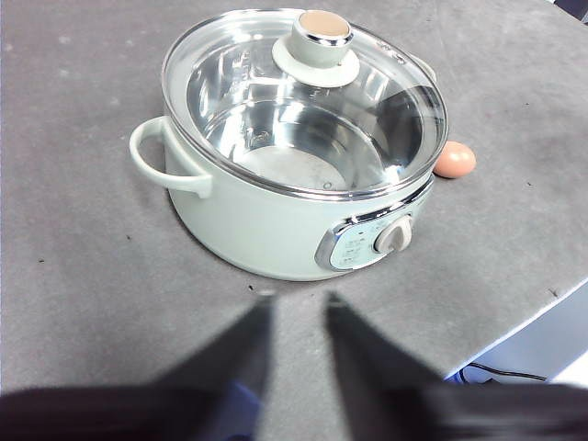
1. Could you tell me the side and height adjustment to line the gripper up with the lid? Don't use digits.
right: one centimetre, up: three centimetres
2. Compute the left/right, up/down and forward/back components of the move to the pot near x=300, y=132, in the hand frame. Don't use digits.
right: zero centimetres, up: zero centimetres, forward: thirty-six centimetres
3. How far apart are the fingertips and the egg? Don't use digits.
forty-two centimetres
4. Distance of the lid from the lens? Don't use digits.
forty-four centimetres
